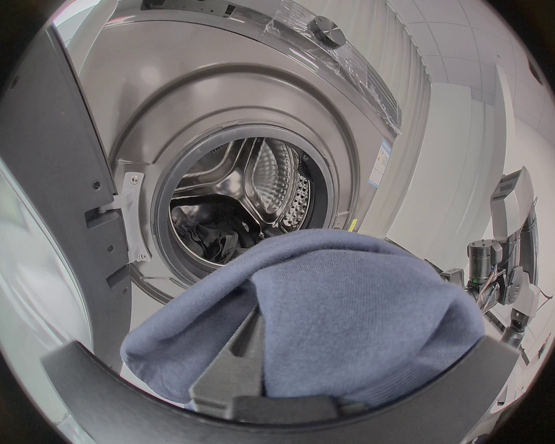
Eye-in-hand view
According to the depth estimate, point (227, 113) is 146 mm from the camera.
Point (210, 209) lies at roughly 474 mm from the camera.
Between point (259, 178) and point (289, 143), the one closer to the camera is point (289, 143).
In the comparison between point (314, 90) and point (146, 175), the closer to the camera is point (146, 175).
